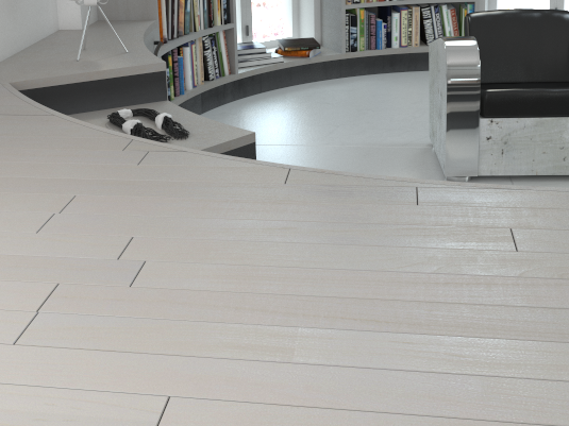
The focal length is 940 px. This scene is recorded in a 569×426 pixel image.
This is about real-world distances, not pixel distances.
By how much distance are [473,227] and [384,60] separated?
4560 mm

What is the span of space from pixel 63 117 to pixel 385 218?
141cm

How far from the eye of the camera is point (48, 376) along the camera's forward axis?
165 centimetres

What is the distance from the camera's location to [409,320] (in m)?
1.83

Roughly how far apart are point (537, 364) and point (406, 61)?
5.20 metres

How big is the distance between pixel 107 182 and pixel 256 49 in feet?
12.7

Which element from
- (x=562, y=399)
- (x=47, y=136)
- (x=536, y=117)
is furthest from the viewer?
(x=536, y=117)

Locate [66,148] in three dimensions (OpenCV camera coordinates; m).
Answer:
(-0.68, -0.20, 2.89)

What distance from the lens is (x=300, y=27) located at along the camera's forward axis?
271 inches

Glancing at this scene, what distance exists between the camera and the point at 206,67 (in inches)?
230

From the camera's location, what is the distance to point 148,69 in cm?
401

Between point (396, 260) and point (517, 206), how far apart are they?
45 centimetres

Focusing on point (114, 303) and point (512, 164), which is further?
point (512, 164)

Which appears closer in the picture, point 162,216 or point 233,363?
point 233,363

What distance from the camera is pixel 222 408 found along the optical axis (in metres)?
1.56

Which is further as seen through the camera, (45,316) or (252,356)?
(45,316)

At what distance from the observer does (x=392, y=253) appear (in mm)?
2122

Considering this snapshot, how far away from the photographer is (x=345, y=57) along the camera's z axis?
21.6ft

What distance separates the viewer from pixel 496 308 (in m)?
1.88

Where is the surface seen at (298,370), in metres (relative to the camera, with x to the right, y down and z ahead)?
(0.02, 0.27, 1.67)

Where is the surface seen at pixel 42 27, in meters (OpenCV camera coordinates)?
(-1.22, -0.94, 4.62)

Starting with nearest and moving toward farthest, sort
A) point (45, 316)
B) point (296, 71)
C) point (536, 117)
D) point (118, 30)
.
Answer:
1. point (45, 316)
2. point (536, 117)
3. point (118, 30)
4. point (296, 71)

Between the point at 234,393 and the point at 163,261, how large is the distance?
556 millimetres
